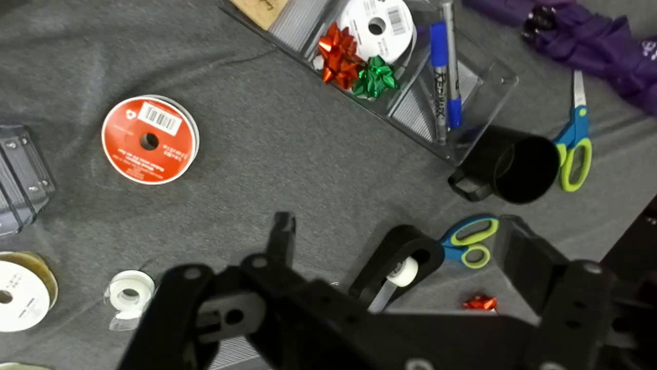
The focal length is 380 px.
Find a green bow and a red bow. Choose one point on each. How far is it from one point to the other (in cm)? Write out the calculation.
Green bow: at (377, 80), depth ≈ 41.8 cm
Red bow: at (343, 62), depth ≈ 40.5 cm
Offset in the image plane ≈ 4.2 cm
Depth offset = 41.8 - 40.5 = 1.3 cm
Distance = √(offset in the image plane² + depth offset²) = √(4.2² + 1.3²) = 4.4 cm
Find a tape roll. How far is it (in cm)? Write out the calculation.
Position in the image: (377, 19)
Opposite edges: (349, 31), (414, 31)
Span in the image = 414 - 349 = 65 px
True span ≈ 7.4 cm
Distance from the camera = focal length × true span / span in the image = 380 × 7.4 / 65 = 43.3 cm
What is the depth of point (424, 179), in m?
0.53
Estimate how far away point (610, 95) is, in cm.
52.9
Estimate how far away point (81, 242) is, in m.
0.47
